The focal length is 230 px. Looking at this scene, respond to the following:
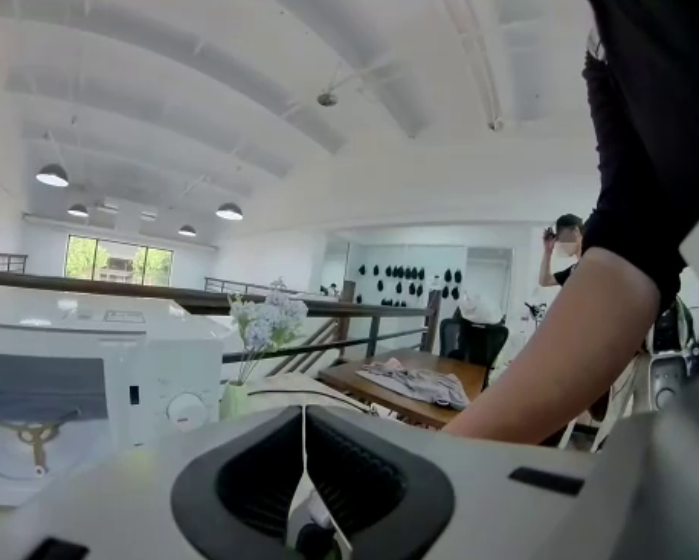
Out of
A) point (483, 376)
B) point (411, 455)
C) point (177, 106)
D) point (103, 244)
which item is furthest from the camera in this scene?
point (103, 244)

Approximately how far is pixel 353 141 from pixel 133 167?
4.251 metres

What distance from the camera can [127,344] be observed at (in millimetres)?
160

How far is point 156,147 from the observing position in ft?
9.598

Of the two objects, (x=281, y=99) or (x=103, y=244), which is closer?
(x=281, y=99)

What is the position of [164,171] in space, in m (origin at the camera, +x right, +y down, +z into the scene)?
(-3.580, -2.286, 3.469)

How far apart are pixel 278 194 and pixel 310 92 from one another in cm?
253.7

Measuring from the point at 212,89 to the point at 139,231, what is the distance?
4011 mm

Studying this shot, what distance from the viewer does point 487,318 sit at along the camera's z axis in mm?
1459

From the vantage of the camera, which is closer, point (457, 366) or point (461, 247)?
point (457, 366)

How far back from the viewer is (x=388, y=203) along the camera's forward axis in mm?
3461

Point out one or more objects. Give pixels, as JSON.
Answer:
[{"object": "glass turntable plate", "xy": [309, 496]}]

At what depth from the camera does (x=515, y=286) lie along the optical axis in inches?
149.71

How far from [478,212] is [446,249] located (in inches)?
75.25

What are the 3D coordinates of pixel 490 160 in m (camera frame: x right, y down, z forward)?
(1.862, -1.524, 2.707)

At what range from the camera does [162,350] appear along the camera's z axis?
172 mm

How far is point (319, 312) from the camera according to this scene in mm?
1080

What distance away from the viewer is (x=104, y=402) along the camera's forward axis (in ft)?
0.454
